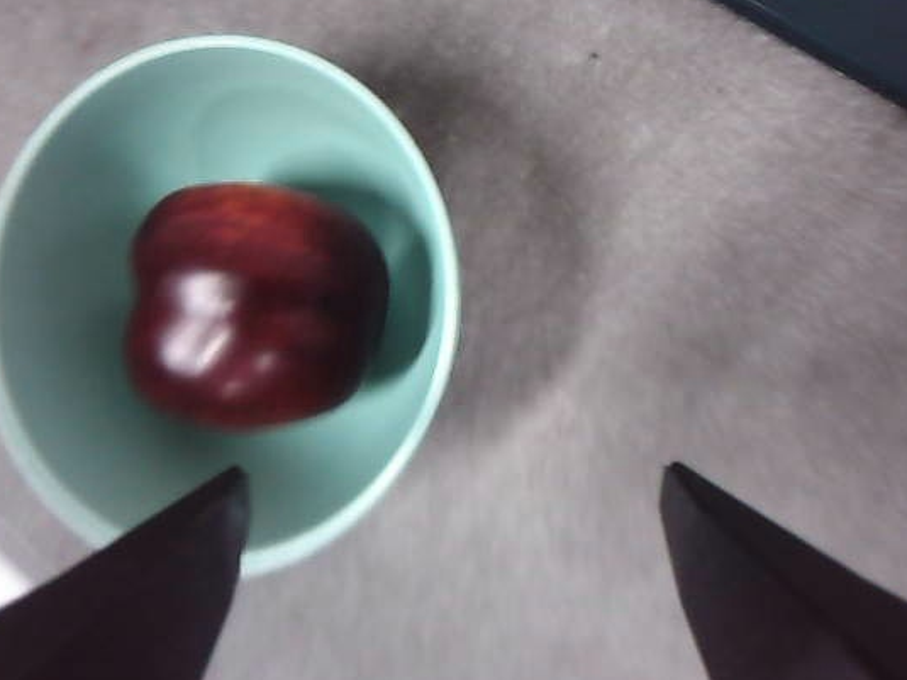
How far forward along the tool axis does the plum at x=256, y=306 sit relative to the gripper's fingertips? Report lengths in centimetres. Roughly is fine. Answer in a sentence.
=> The fingertips would come level with the plum at x=256, y=306 after a forward move of 6 cm.
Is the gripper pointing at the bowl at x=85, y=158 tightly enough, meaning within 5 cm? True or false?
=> False
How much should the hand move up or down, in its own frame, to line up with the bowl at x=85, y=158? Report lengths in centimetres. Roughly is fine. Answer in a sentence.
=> For the arm to point straight at the bowl at x=85, y=158, its up/down shift in the gripper's own frame is 4 cm up.
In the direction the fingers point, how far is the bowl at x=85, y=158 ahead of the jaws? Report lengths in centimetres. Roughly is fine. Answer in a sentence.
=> Depth-wise, along the approach, the bowl at x=85, y=158 lies in front of the fingers by 9 cm.
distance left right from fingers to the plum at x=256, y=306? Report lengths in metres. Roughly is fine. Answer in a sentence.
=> The side-to-side move that centers the gripper on the plum at x=256, y=306 is 0.05 m to the left.
